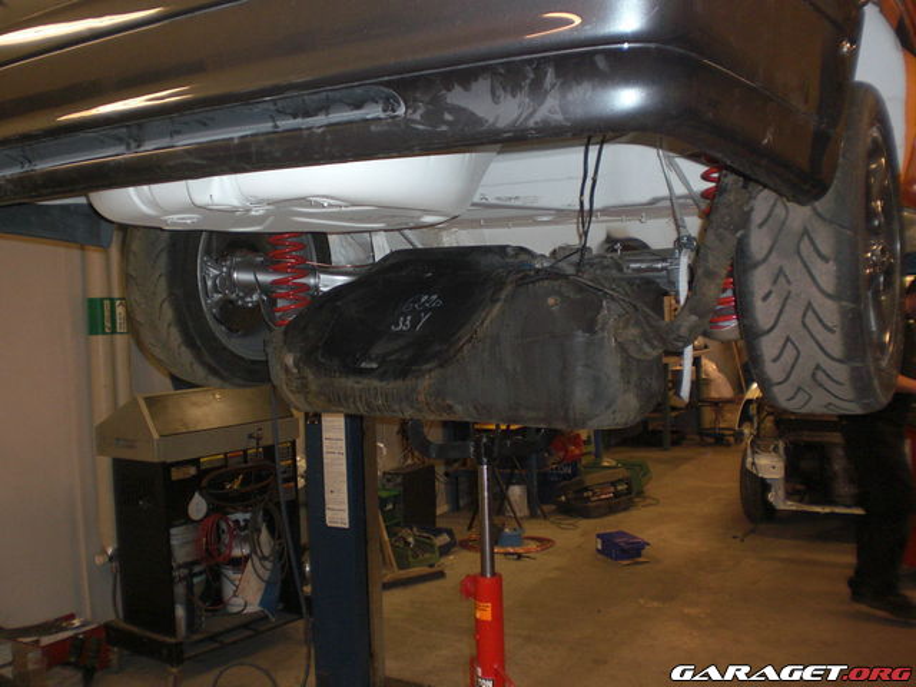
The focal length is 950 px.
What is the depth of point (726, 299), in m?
1.79
